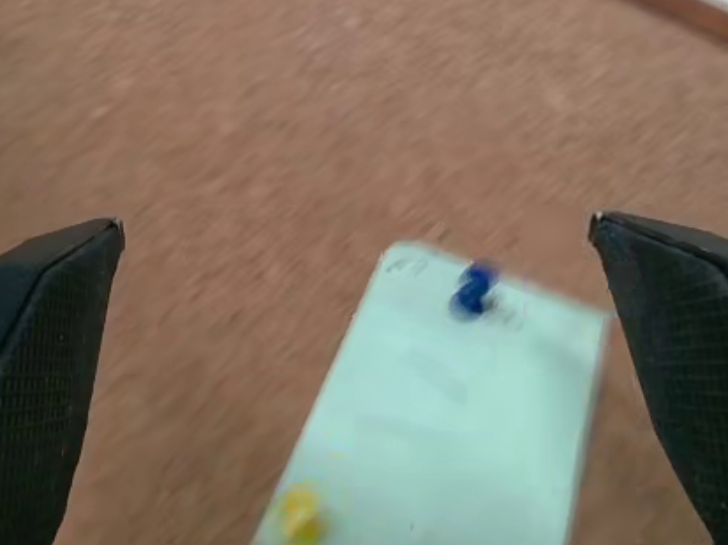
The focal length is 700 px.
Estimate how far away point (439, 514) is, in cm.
12.5
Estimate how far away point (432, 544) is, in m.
0.12
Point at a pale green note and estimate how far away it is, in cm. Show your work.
Location: (441, 448)
Edge pixels: (319, 396), (573, 497)
Size in the image = √((573 − 319)² + (497 − 396)²) = 273 px
Physical size ≈ 5.0 cm
Distance = focal length × physical size ÷ size in the image = 700 × 5.0 ÷ 273 = 12.8 cm
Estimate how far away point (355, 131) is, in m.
0.19
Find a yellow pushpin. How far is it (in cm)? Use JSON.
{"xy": [300, 510], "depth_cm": 12.5}
